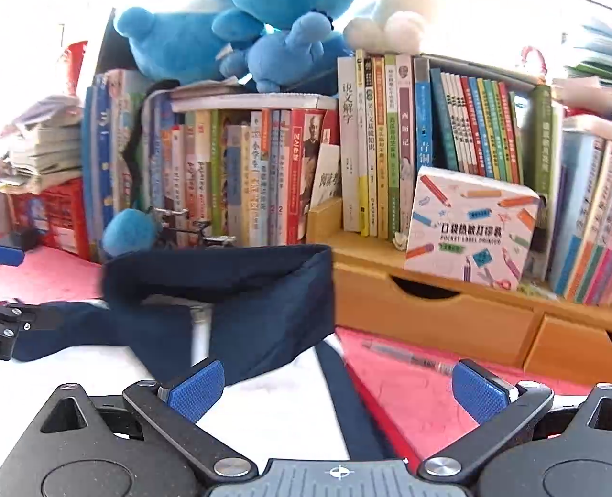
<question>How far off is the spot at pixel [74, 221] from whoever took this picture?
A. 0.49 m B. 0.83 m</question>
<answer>A</answer>
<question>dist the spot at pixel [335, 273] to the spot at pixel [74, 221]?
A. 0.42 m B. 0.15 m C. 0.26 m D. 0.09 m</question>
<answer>A</answer>
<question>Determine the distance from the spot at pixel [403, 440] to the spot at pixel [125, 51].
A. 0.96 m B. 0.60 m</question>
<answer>B</answer>
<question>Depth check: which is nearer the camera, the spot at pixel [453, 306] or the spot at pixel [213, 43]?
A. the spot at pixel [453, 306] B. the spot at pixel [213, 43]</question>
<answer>A</answer>
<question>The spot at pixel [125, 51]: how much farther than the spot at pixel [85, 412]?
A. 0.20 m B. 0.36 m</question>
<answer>B</answer>
